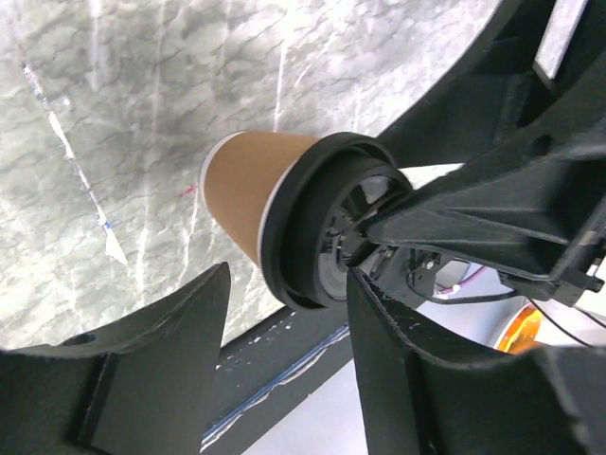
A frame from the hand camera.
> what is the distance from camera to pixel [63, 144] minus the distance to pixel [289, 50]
-5.7 centimeters.
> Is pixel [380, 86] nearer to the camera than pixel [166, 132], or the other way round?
Pixel [166, 132].
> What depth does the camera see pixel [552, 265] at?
15.0 centimeters.
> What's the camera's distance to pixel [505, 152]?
13.0 centimeters.
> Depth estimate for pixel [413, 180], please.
39.3 centimeters.
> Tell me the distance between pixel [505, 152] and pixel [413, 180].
26.8 centimeters.
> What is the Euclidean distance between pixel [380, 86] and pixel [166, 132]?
17.5 centimeters.
